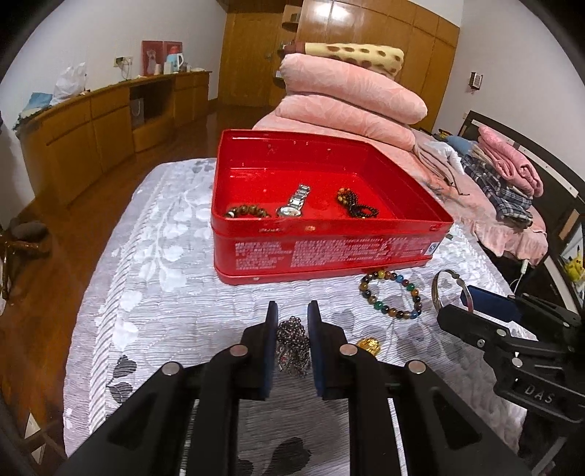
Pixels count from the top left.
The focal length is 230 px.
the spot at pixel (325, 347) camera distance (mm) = 82
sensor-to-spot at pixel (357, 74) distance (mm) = 668
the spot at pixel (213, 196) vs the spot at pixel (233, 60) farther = spot at pixel (233, 60)
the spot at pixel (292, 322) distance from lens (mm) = 121
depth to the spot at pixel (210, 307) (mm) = 166
